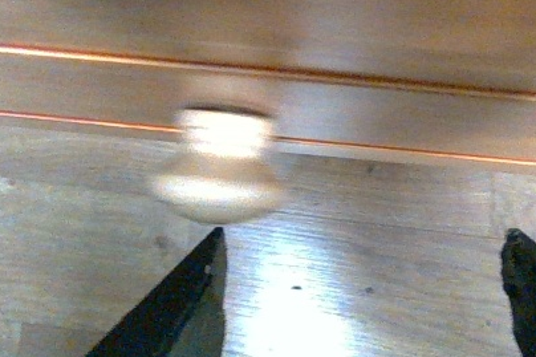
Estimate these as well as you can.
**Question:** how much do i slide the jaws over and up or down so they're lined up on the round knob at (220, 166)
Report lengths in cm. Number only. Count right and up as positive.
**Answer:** (-2.4, 1.6)

